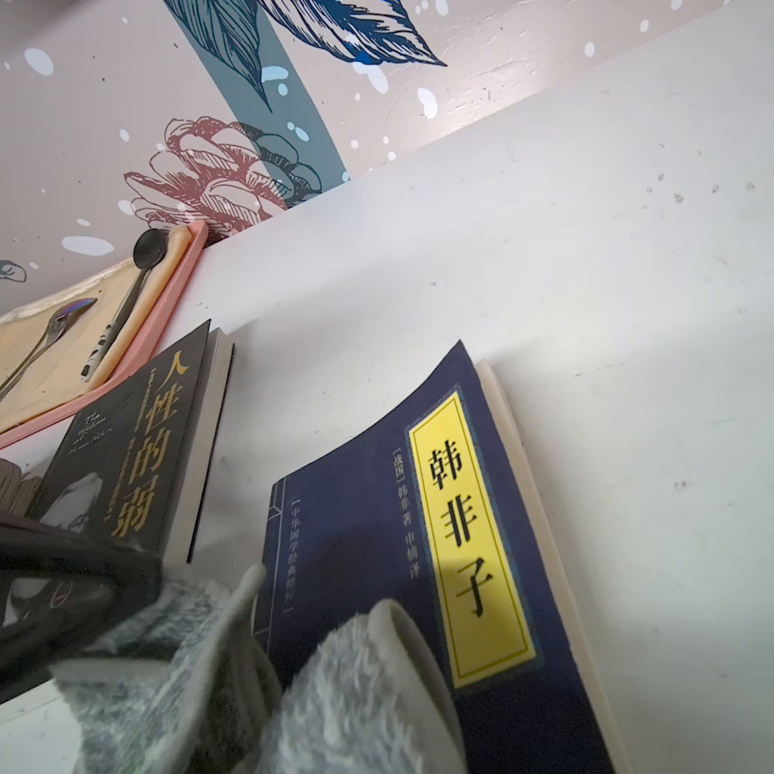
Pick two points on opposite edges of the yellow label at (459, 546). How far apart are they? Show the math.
Actual size ≈ 8.1 cm
Opposite edges: (423, 419), (495, 673)
Size in pixels = √((495 - 423)² + (673 - 419)²) = 264 px
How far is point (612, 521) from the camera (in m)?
0.135
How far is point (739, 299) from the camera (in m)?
0.142
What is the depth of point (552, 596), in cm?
10.9
